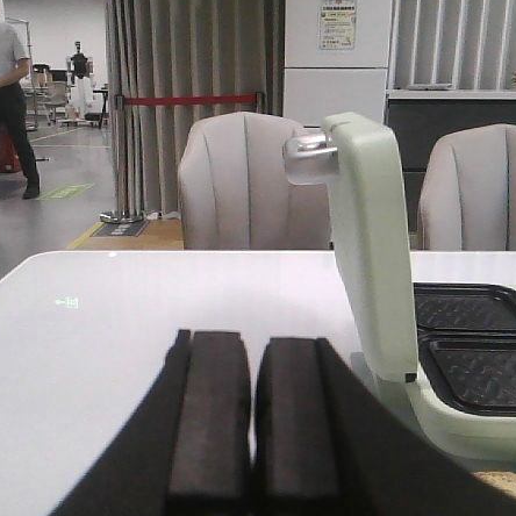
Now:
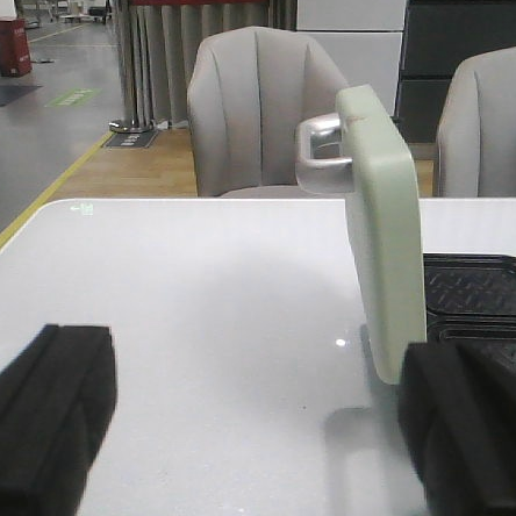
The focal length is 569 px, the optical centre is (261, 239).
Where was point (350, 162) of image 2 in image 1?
[335, 150]
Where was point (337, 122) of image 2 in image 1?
[322, 137]
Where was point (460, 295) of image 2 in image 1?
[449, 317]
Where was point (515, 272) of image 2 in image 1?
[502, 299]
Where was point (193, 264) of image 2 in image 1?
[181, 304]
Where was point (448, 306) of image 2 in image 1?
[437, 324]
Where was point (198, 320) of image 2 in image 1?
hidden
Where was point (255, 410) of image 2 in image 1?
hidden
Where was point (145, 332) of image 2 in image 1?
[130, 361]
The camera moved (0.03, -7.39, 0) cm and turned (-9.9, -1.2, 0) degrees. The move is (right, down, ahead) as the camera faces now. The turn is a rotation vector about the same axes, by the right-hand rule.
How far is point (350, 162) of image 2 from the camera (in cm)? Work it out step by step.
In image 1: (335, 150)
Lens distortion: small
Without the rotation = (335, 150) rotated by (9.9, 1.2, 0) degrees = (351, 45)
Parallax in y = 45 − 162 = -117 px
Pixels from centre = 45 − 239 = -194 px
Depth = (focal length × move down − pixels from centre × move ahead) / parallax = (569 × (-7.39) − (-194) × 0) / (-117) = (-4204.91 − 0) / (-117) = -4204.91 / (-117) = 35.9 cm
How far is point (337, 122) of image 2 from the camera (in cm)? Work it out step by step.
In image 1: (322, 137)
Lens distortion: small
Without the rotation = (322, 137) rotated by (9.9, 1.2, 0) degrees = (337, 31)
Parallax in y = 31 − 122 = -91 px
Pixels from centre = 31 − 239 = -208 px
Depth = (focal length × move down − pixels from centre × move ahead) / parallax = (569 × (-7.39) − (-208) × 0) / (-91) = (-4204.91 − 0) / (-91) = -4204.91 / (-91) = 46.2 cm
